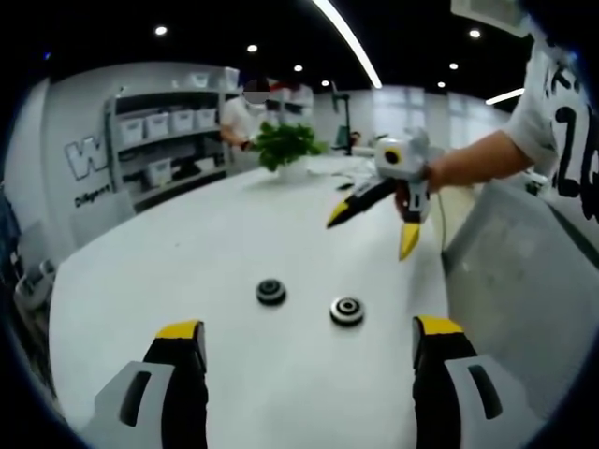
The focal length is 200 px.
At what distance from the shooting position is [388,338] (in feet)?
0.653

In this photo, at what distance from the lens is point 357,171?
3.598ft

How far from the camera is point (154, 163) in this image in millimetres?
1634

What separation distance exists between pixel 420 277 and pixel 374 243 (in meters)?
0.127

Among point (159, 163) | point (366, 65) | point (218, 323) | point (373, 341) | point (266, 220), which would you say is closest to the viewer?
point (373, 341)

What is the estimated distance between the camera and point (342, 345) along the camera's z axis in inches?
7.85

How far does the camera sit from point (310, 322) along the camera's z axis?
9.24 inches

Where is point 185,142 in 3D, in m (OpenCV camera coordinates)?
(-1.642, -1.204, 2.174)

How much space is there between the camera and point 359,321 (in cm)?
22.6

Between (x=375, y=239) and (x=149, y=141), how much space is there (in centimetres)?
215.2

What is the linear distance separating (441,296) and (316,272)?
0.208 meters

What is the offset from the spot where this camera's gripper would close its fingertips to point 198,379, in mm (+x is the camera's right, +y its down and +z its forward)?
(-51, 8, -55)

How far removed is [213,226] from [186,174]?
82.29 inches

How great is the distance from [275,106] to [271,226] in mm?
3609

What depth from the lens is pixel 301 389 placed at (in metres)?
0.152

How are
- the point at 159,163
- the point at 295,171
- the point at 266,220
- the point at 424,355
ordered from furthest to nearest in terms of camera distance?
the point at 159,163 > the point at 295,171 > the point at 266,220 > the point at 424,355

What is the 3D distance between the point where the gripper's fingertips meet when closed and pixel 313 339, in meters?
0.118

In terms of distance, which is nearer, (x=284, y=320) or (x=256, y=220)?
(x=284, y=320)

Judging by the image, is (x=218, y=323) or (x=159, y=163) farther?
(x=159, y=163)

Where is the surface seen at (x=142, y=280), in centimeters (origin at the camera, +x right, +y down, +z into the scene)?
(-34.3, 10.4, 30.5)

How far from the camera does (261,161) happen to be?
86.9 centimetres

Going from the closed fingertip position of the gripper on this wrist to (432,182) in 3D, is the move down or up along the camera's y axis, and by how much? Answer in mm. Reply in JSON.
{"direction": "up", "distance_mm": 137}

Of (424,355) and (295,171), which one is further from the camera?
(295,171)

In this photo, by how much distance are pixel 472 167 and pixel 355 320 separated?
1.023ft

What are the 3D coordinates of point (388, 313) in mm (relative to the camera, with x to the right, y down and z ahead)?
(110, 111, 233)

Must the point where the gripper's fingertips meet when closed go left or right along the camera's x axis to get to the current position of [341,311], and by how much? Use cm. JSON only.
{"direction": "right", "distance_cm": 3.9}

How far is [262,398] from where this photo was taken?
14.3cm
